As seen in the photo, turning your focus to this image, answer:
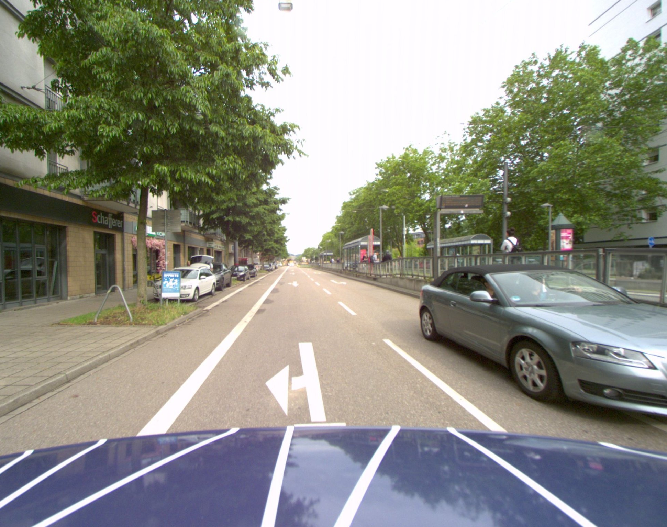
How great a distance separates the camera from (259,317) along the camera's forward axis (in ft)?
31.6

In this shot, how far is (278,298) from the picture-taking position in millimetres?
14767

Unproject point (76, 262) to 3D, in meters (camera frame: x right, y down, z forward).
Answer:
(-10.64, -0.03, 11.59)

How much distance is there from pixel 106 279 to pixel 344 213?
63981 millimetres

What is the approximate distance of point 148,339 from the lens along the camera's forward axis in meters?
6.31

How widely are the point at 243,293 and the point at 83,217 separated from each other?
8.27 metres

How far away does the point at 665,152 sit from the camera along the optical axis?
33.6 metres

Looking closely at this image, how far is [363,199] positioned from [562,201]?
30.8 m

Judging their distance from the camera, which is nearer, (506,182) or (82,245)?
(82,245)

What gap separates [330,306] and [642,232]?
3850 centimetres

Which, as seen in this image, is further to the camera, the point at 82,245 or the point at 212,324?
the point at 82,245

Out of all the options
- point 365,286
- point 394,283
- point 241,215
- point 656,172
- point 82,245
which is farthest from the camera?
point 656,172

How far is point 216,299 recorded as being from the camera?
1477 cm

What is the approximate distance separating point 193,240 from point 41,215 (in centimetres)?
1693

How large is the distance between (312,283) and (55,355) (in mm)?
19167

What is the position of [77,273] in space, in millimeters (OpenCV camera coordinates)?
(-10645, 416, 11610)

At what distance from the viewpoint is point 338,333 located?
291 inches

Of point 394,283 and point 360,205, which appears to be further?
point 360,205

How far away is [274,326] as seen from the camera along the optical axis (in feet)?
27.1

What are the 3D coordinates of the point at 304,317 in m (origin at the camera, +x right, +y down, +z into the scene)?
(-0.95, 1.66, 9.46)

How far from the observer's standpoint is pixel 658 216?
30282 millimetres

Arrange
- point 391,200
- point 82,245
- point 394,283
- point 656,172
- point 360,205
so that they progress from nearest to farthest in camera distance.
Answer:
point 82,245 → point 394,283 → point 656,172 → point 391,200 → point 360,205

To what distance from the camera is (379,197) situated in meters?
50.8
